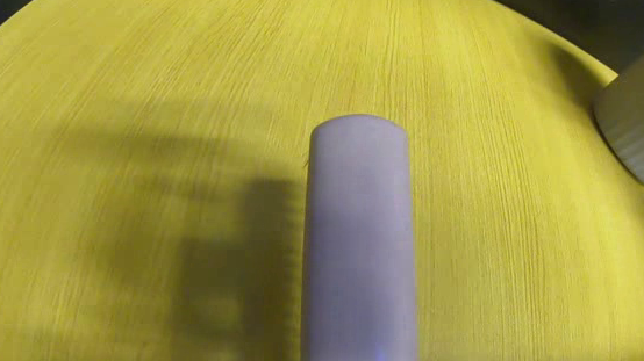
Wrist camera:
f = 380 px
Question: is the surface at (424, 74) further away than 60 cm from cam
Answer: Nope.

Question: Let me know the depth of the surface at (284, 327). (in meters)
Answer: That's 0.179 m.

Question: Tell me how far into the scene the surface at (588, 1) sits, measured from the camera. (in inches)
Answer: Close to 16.9 in.

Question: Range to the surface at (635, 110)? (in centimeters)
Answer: Around 33.1 cm.

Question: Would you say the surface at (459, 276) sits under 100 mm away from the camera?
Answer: Nope.

